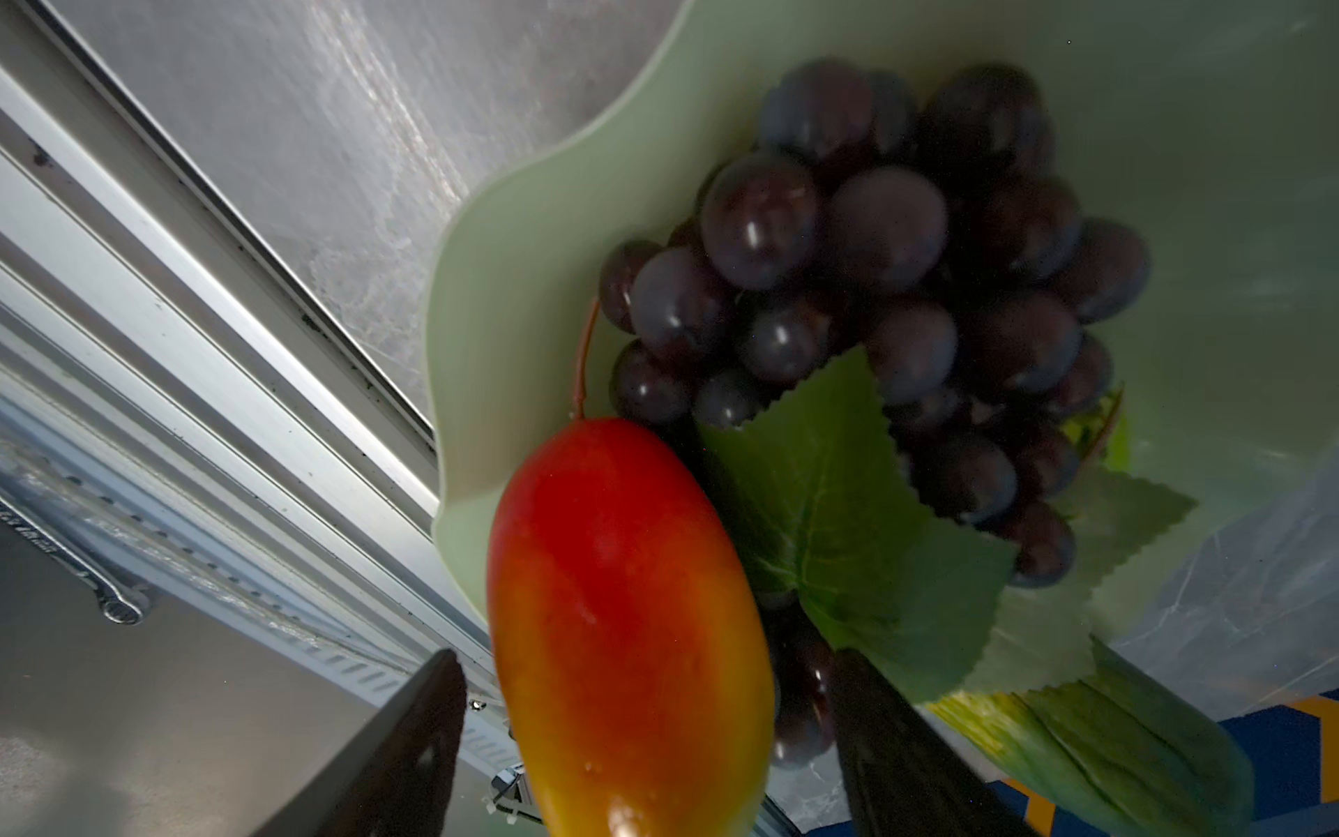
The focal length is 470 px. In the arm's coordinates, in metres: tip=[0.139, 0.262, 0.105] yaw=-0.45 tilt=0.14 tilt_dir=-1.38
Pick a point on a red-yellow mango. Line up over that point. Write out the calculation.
Red-yellow mango: pixel (631, 615)
Going straight down, the gripper lands at: (636, 404)
Offset right in the image: about -0.005 m
Offset up in the image: about 0.028 m (measured parallel to the ground, though from here the point appears below the landing spot)
Image right, in the arm's axes = (cos(yaw), sin(yaw)) = (cos(-0.45), sin(-0.45)) = (0.900, -0.435)
Image up, in the arm's axes = (-sin(yaw), cos(yaw)) = (0.435, 0.900)
Move = offset right * image right + offset up * image up = -0.005 * (0.900, -0.435) + 0.028 * (0.435, 0.900) = (0.008, 0.027) m
Target = tip + move = (0.139, 0.262) + (0.008, 0.027) = (0.147, 0.289) m
Length of the move = sqrt(0.008^2 + 0.027^2) = 0.028 m
Lined up before the move (within 0.02 m)? 0.028 >= 0.02, so no
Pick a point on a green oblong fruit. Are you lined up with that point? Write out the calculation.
Green oblong fruit: pixel (1086, 752)
Going straight down, the gripper lands at: (636, 404)
Offset right in the image: about 0.122 m
Offset up in the image: about -0.052 m
Image right, in the arm's axes = (cos(yaw), sin(yaw)) = (cos(-0.45), sin(-0.45)) = (0.900, -0.435)
Image up, in the arm's axes = (-sin(yaw), cos(yaw)) = (0.435, 0.900)
Move = offset right * image right + offset up * image up = 0.122 * (0.900, -0.435) + (-0.052) * (0.435, 0.900) = (0.087, -0.100) m
Target = tip + move = (0.139, 0.262) + (0.087, -0.100) = (0.226, 0.162) m
Length of the move = sqrt(0.087^2 + (-0.100)^2) = 0.133 m
Lined up (within 0.02 m)? 0.133 >= 0.02, so no
